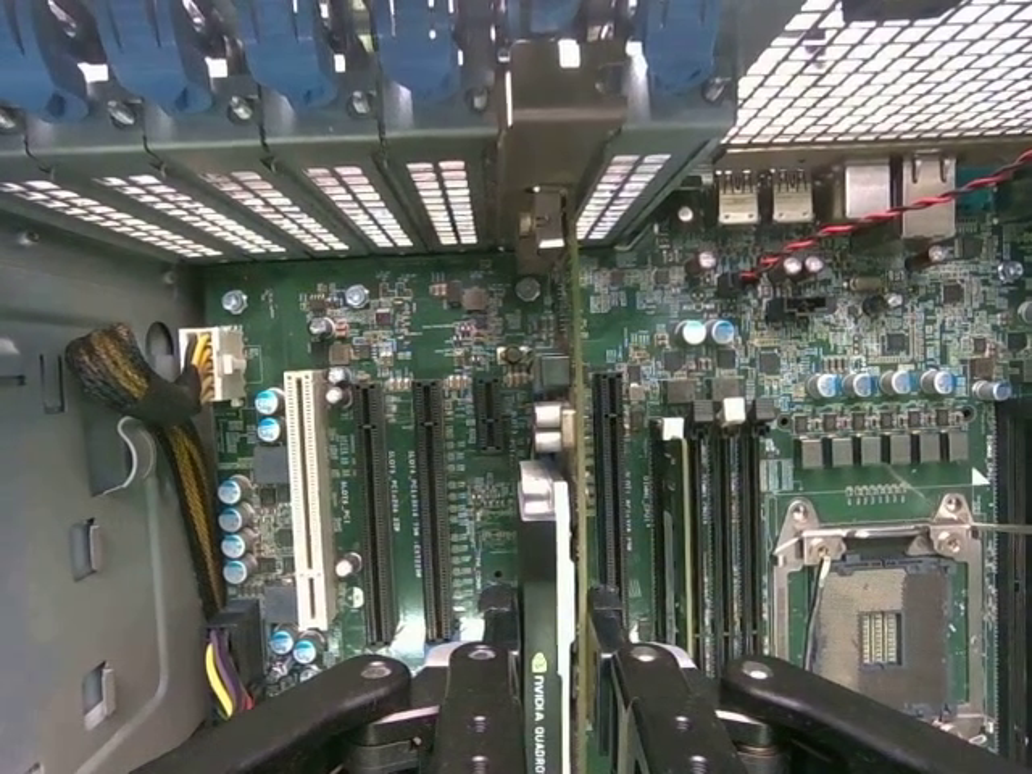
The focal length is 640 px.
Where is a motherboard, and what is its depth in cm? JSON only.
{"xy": [790, 426], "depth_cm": 22.3}
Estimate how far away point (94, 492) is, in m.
0.17
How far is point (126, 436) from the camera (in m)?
0.17
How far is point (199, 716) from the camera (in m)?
0.21
